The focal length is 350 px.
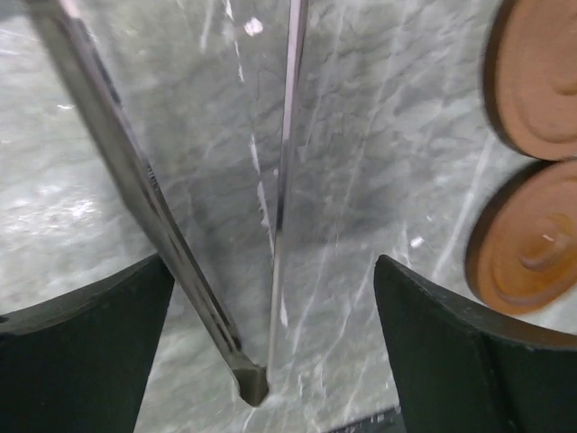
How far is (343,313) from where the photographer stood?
0.691 feet

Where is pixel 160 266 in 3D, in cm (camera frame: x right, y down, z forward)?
(-4.8, 1.8, 13.2)

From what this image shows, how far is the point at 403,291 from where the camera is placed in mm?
109

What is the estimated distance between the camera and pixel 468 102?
0.18 metres

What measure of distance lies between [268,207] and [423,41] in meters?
0.11

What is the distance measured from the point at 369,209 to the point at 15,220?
16.1cm

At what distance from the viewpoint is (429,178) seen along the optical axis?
19.2 centimetres

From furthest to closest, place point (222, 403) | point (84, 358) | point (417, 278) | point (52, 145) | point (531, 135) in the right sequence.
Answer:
point (222, 403) → point (531, 135) → point (52, 145) → point (417, 278) → point (84, 358)

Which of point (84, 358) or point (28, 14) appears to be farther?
point (28, 14)

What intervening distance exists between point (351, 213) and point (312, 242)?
0.03 m

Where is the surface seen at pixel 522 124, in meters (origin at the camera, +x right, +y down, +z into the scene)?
(0.124, -0.050, 0.184)

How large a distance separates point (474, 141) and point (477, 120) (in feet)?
0.04

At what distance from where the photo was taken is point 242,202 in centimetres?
16.7

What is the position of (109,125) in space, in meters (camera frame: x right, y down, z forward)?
(-0.070, -0.037, 0.139)

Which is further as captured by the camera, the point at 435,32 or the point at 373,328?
the point at 373,328

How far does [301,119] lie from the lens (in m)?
0.16

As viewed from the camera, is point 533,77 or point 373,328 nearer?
point 533,77

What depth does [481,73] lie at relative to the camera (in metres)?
0.18

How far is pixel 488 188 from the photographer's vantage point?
0.21m

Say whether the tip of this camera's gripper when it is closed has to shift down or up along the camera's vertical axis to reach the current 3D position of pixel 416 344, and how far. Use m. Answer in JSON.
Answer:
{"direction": "down", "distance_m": 0.017}

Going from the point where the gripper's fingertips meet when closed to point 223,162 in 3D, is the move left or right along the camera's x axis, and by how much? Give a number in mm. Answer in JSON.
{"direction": "left", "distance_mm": 23}

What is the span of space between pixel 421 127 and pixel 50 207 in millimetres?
175

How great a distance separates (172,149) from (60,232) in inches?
2.33

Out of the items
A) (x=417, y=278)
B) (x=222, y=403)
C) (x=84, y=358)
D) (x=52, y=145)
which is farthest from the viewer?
(x=222, y=403)

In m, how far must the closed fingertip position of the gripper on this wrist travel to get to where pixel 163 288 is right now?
0.04

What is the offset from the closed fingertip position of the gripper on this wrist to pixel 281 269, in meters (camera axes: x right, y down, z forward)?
(0.003, 0.009, 0.037)

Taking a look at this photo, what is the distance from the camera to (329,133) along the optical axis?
6.55 inches
